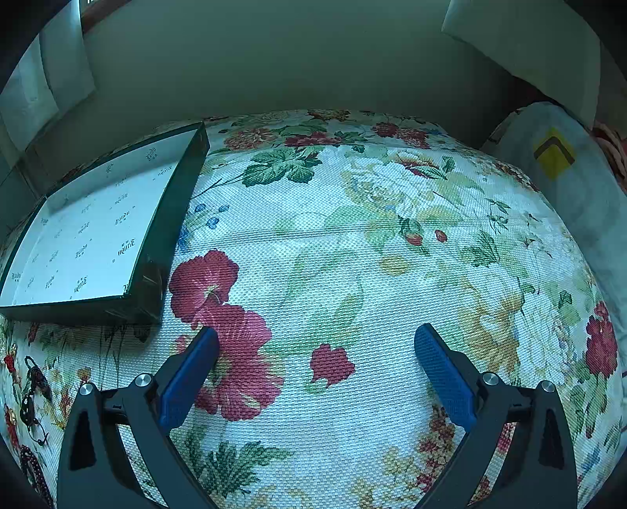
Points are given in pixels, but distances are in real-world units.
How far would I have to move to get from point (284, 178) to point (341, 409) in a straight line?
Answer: 17.0 centimeters.
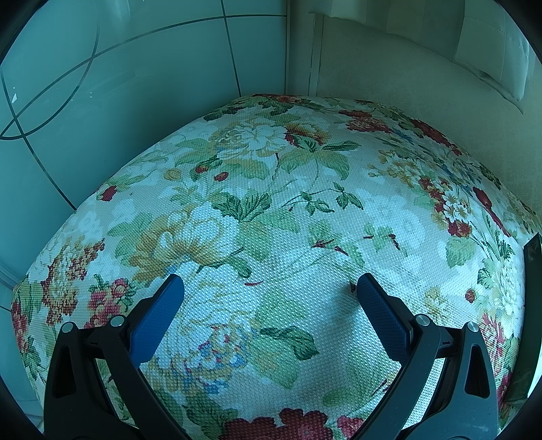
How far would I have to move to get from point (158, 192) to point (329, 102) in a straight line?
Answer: 28.3 centimeters.
